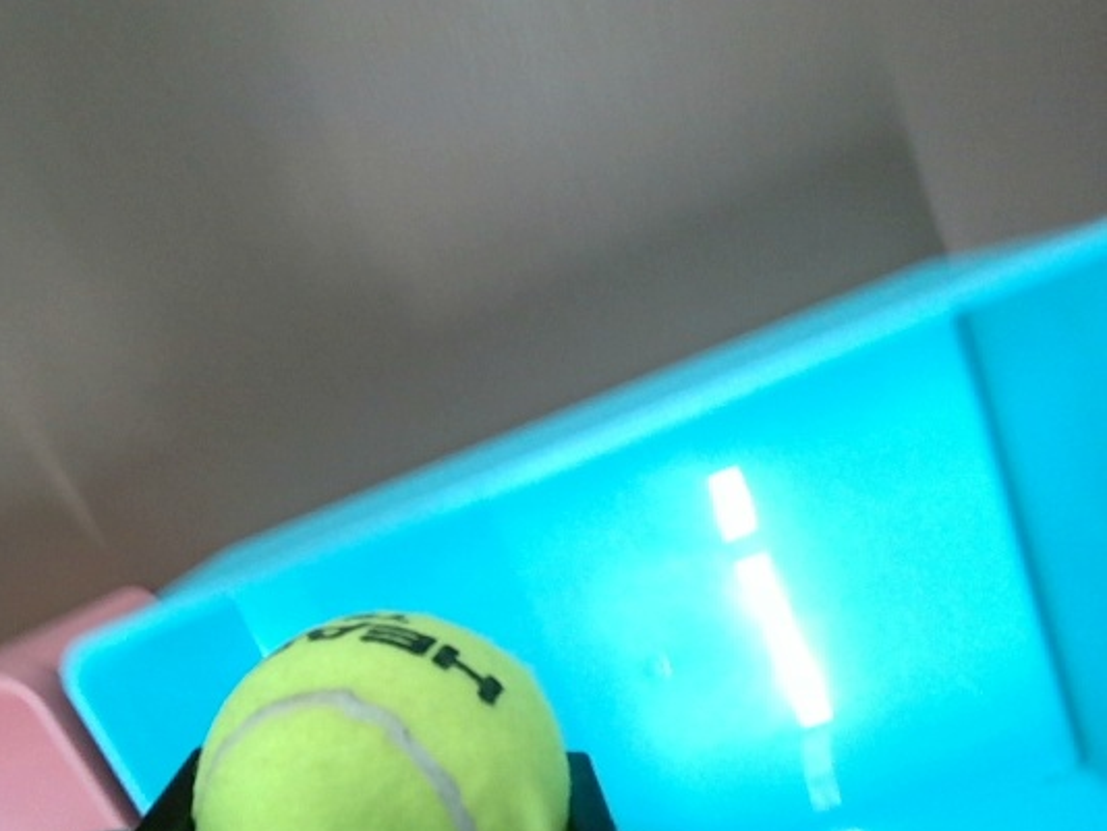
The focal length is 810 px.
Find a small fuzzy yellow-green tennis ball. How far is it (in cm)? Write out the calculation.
Pixel: (382, 780)
Edge pixels: (195, 803), (566, 803)
Size in pixels = 566 − 195 = 371 px
Real size ≈ 6.1 cm
Depth = focal length × real size ÷ size in pixels = 810 × 6.1 ÷ 371 = 13.3 cm
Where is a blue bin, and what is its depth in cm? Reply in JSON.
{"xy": [797, 572], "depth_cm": 31.4}
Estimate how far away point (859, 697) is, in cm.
32.7
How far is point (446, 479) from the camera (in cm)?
27.3
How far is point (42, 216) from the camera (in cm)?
29.2
